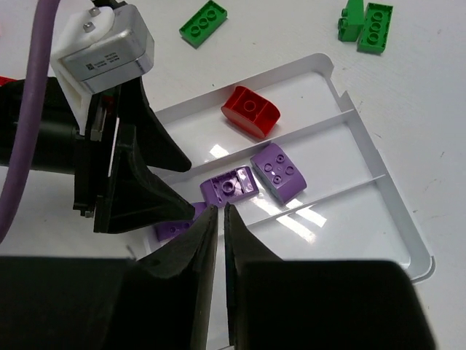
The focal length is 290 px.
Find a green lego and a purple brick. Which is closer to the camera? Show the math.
Green lego: at (211, 16), depth ≈ 39.7 cm
Purple brick: at (275, 169), depth ≈ 30.7 cm
Depths: 30.7 < 39.7
Closer to the camera: purple brick
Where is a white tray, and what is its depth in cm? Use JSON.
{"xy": [350, 214], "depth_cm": 32.7}
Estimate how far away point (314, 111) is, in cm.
35.9
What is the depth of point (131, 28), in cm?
14.3
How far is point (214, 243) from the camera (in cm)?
9.4
